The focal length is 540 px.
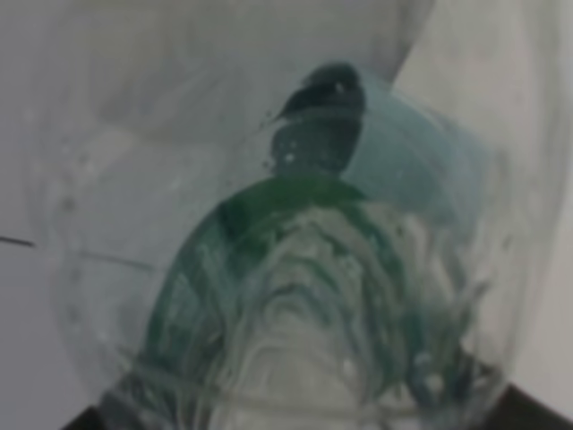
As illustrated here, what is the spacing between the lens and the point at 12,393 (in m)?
0.473

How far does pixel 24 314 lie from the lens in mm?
432

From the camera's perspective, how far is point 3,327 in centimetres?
43.2

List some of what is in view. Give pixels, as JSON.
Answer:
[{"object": "bottle", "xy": [303, 296]}]

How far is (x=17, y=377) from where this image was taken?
46.5cm

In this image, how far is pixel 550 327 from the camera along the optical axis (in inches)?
9.95

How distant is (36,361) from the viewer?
46.2 centimetres
